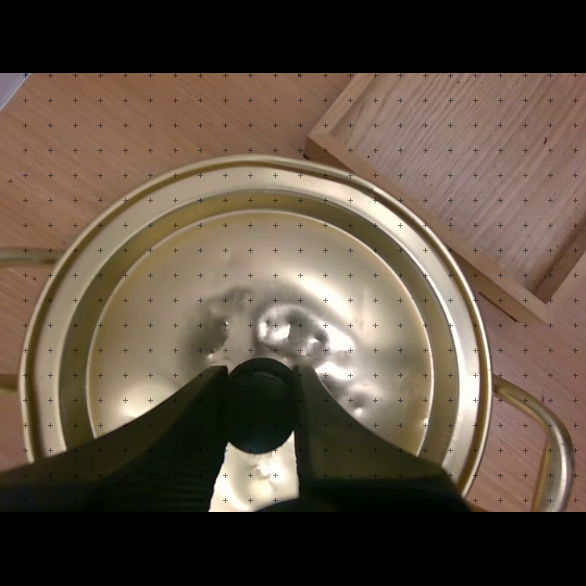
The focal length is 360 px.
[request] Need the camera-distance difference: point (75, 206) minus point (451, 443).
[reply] 2.5 inches
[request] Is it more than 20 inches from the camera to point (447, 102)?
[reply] no
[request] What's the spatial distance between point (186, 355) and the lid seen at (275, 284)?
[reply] 1.7 inches
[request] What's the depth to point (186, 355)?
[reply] 5.4 inches
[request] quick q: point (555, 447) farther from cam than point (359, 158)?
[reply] no
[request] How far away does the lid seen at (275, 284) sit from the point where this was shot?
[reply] 5.5 inches
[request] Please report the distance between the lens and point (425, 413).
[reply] 5.5 inches
